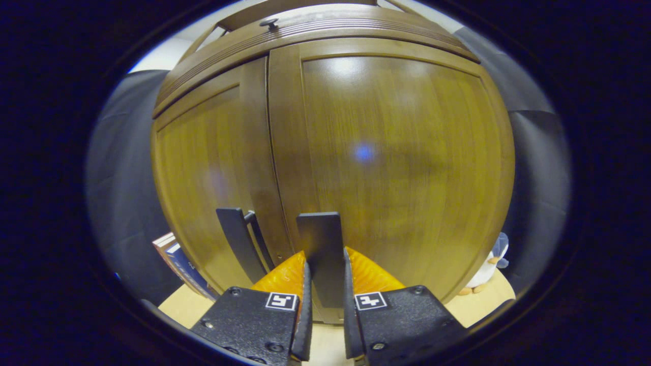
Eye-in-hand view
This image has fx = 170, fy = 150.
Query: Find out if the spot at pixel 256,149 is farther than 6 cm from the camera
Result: yes
